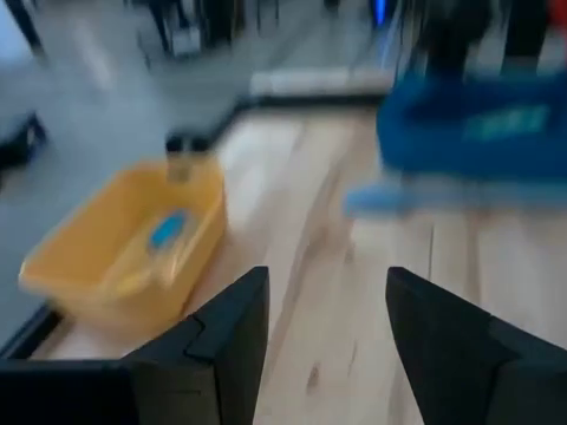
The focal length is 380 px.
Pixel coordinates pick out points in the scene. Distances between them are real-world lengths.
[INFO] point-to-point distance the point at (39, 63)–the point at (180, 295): 19.1 ft
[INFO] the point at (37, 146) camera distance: 9.7 ft
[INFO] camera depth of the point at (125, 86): 12.2 ft
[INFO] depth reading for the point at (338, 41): 12.2 ft
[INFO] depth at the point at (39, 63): 16.2 ft
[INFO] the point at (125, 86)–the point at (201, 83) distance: 2.8 ft
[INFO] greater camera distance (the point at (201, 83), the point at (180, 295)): the point at (201, 83)
